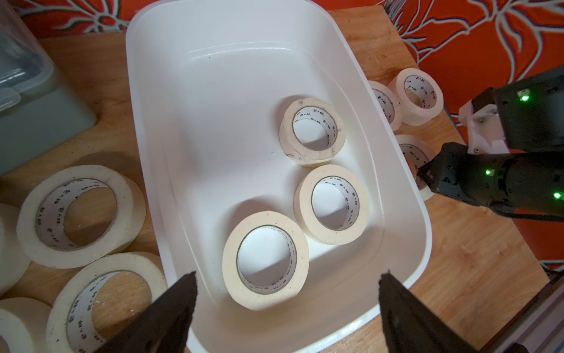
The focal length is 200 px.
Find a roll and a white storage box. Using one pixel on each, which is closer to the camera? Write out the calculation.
Roll: pixel (81, 255), depth ~ 22.6 cm
White storage box: pixel (224, 60), depth ~ 38.1 cm
Depths: 22.6 < 38.1
Answer: roll
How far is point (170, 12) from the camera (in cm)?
29.4
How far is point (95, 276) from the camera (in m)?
0.223
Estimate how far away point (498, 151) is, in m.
0.265
